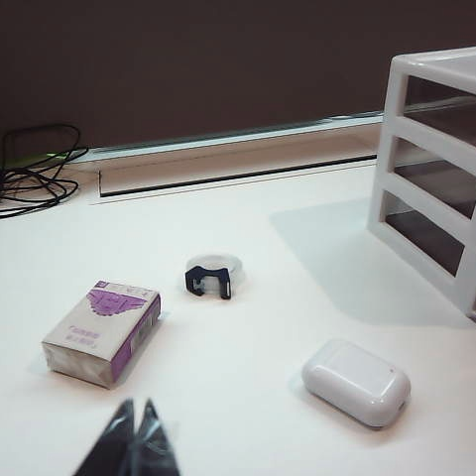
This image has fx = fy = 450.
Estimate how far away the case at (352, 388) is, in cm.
27.0
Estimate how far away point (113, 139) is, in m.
0.645
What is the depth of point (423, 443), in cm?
24.2
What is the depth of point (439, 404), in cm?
26.3
